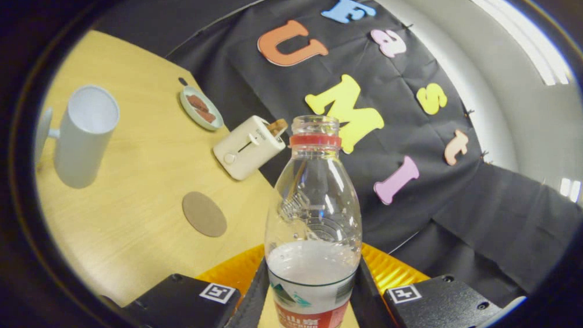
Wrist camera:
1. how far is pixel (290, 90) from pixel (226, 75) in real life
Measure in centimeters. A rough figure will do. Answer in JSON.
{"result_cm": 31}
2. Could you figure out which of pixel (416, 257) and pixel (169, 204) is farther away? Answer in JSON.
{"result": "pixel (416, 257)"}
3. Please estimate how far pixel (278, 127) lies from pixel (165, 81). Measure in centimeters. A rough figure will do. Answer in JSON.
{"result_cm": 47}
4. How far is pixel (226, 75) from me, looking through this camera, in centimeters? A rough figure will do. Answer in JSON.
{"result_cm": 74}
